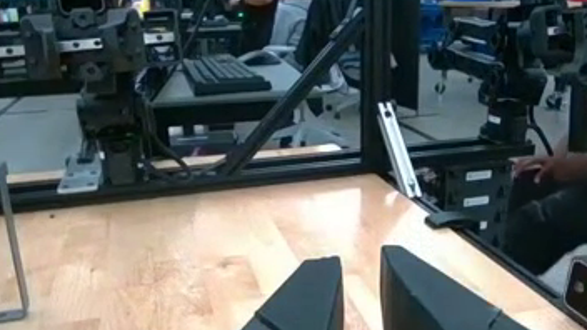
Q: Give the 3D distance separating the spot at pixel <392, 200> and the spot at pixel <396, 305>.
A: 62.9cm
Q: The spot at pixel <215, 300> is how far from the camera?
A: 48.5cm
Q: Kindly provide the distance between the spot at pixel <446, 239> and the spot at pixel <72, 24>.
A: 45.1cm
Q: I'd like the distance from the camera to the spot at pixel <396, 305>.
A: 9.0cm
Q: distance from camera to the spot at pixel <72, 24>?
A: 54.3cm
